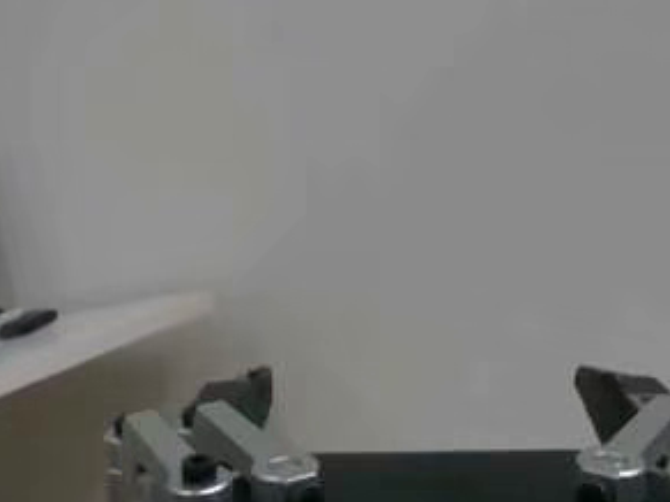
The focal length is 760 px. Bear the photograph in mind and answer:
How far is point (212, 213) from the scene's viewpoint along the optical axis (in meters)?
0.720

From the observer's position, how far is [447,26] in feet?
2.143

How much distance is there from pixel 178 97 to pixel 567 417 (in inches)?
18.08

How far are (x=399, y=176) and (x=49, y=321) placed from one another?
0.311 meters

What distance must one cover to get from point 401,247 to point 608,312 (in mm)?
188

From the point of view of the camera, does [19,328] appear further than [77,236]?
No

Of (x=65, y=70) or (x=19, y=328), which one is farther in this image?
(x=65, y=70)

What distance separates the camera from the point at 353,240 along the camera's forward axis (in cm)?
69.1

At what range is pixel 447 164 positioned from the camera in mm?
664

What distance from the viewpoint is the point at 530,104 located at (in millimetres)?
643

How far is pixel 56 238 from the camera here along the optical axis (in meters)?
0.760

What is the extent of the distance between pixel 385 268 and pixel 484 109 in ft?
0.544

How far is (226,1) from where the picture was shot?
698 millimetres

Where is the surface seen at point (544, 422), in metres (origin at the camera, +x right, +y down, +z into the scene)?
(0.186, 0.151, 0.670)

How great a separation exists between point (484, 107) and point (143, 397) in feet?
1.390

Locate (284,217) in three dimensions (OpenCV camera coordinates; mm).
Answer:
(-46, -31, 704)

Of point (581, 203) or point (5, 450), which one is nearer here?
point (581, 203)

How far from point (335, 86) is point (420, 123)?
85 millimetres

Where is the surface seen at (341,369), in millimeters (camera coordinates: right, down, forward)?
(7, 108, 706)

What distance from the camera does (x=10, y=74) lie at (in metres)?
0.757

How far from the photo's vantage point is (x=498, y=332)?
2.196 feet
